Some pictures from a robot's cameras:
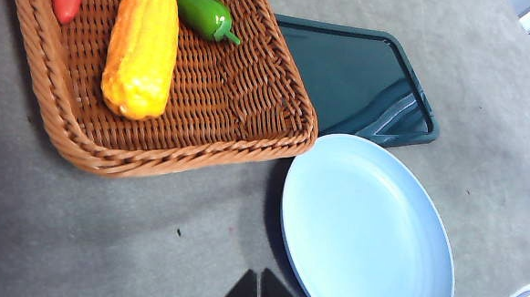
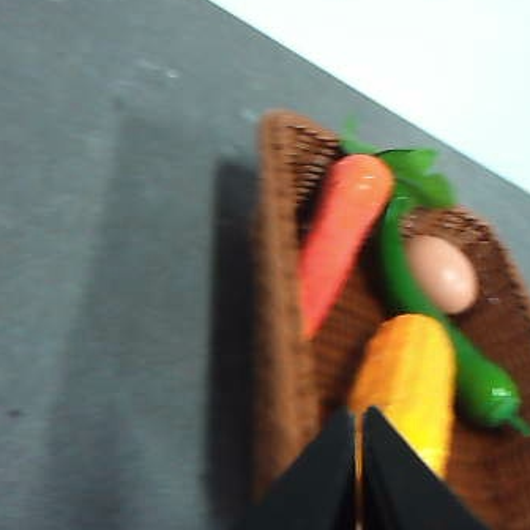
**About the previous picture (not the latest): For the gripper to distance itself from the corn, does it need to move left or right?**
Right

